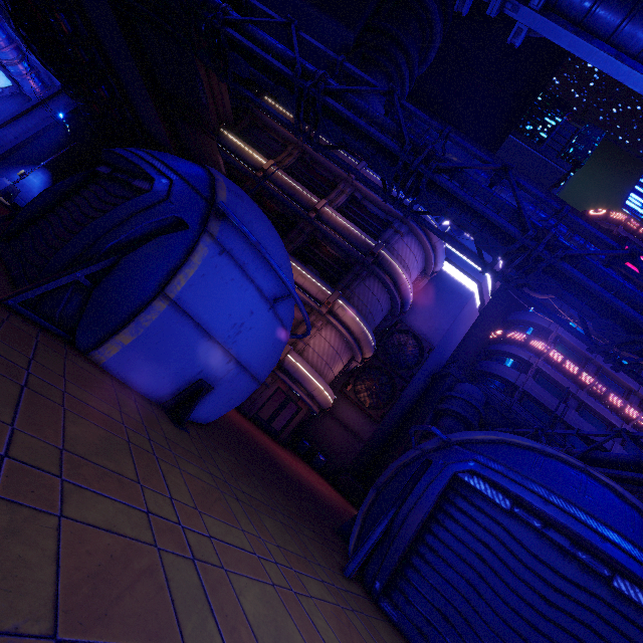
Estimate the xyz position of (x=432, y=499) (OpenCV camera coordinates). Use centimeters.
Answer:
(236, 379, 683)

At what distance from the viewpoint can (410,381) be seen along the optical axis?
90.5 feet

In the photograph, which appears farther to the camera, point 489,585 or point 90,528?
point 489,585

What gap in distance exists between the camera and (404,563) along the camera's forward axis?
6.62m

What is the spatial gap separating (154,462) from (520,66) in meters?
60.3

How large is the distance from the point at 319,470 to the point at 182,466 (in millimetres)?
22989

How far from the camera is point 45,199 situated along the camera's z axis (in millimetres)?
8266

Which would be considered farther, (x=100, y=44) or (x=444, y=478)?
(x=100, y=44)

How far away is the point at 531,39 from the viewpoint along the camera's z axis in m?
40.3

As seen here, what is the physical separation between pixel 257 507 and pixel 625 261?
45.1 feet

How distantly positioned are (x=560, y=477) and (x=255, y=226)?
851cm

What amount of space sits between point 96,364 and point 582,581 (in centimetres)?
955

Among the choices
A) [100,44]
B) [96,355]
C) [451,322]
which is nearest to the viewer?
[96,355]

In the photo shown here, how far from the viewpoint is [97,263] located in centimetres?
555

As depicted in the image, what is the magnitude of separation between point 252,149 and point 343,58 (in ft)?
41.4

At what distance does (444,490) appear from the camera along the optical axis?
23.2 ft

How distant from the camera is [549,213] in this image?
32938 mm

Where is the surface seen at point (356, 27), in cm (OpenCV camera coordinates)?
(246, -2089, 2286)

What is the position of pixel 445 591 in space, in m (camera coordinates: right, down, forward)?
(2.39, 5.19, 6.19)

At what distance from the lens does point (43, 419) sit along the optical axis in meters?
3.14

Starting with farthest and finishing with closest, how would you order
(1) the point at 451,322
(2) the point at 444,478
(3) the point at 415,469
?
(1) the point at 451,322, (3) the point at 415,469, (2) the point at 444,478

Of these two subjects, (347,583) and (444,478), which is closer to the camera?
(347,583)

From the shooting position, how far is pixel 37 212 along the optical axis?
8.26 meters
